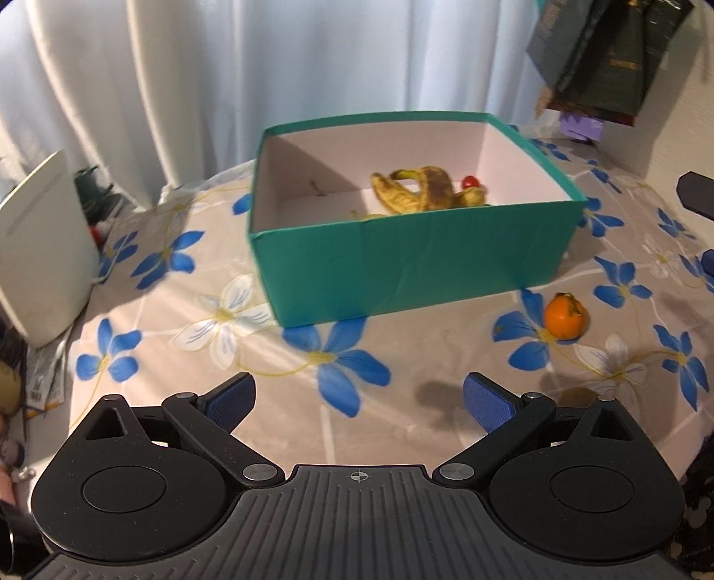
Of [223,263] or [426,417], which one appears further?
[223,263]

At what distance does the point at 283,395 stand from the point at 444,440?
0.130 meters

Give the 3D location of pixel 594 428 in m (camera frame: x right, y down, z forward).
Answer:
(0.065, 0.036, 0.069)

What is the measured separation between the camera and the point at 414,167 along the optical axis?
0.417 meters

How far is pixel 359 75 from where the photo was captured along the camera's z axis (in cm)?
49.2

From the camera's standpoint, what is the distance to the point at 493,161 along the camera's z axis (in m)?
0.388

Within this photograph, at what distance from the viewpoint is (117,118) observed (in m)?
0.373

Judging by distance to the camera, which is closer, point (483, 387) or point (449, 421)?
point (483, 387)

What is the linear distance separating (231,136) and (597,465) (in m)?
0.601

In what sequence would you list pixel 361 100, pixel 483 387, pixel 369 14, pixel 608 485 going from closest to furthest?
1. pixel 608 485
2. pixel 483 387
3. pixel 369 14
4. pixel 361 100

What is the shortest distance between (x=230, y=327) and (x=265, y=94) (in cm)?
38.7

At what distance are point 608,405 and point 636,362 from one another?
27.5 cm

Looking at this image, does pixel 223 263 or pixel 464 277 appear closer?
pixel 464 277

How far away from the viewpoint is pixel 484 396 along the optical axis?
114mm

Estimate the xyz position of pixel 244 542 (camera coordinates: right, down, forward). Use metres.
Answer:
(-0.018, 0.040, 0.041)

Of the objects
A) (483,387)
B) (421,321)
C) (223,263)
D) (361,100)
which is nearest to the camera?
(483,387)

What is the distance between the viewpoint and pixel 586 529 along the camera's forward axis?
0.120 feet

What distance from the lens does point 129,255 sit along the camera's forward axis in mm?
377

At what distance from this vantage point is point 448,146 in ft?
1.305

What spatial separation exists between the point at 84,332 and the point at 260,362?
9.66 inches

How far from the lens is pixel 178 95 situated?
0.387m

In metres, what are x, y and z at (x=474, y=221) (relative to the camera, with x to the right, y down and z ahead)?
(0.086, -0.054, 0.233)

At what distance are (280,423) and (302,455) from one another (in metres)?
0.032
